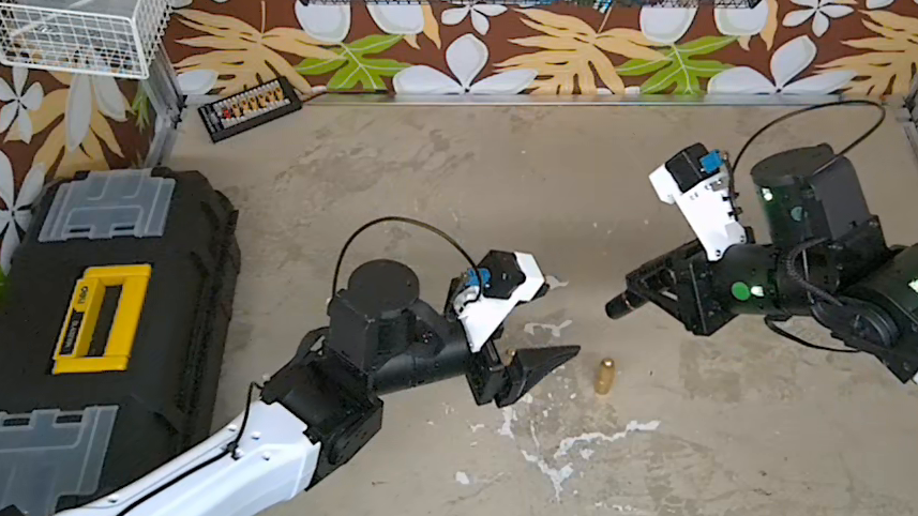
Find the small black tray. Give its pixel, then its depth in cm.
(242, 108), 119.2 cm
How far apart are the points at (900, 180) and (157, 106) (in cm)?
114.1
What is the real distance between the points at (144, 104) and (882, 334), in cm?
108.5
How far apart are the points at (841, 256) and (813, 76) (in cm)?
77.1
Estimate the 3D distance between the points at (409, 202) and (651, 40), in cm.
43.7
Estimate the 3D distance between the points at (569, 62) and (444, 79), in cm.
20.1
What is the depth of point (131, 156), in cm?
117.8
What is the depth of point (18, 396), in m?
0.744
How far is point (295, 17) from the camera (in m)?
1.155
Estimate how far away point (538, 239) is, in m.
1.080
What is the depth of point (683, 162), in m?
0.637
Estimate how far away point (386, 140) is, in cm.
118.9
